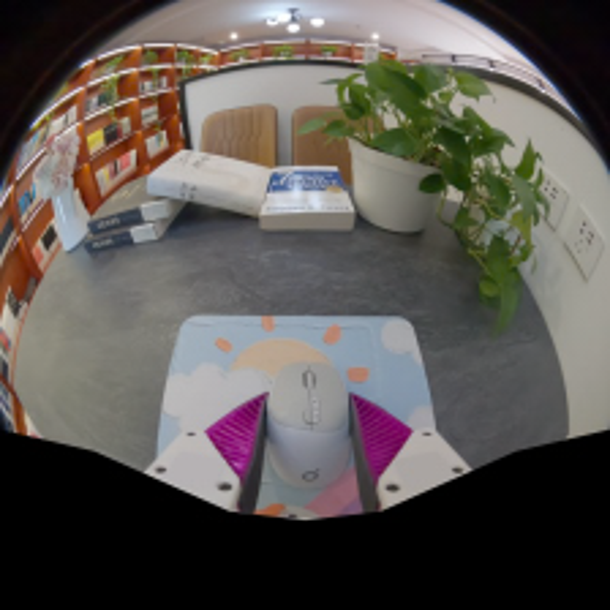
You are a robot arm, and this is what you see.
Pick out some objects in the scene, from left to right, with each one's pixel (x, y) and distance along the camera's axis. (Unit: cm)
- black and white book: [132, 216]; 31.8 cm
- white book: [205, 178]; 32.7 cm
- blue mouse pad: [219, 363]; 21.5 cm
- brown chair: [249, 132]; 93.3 cm
- white book: [298, 197]; 35.8 cm
- brown chair: [311, 148]; 76.9 cm

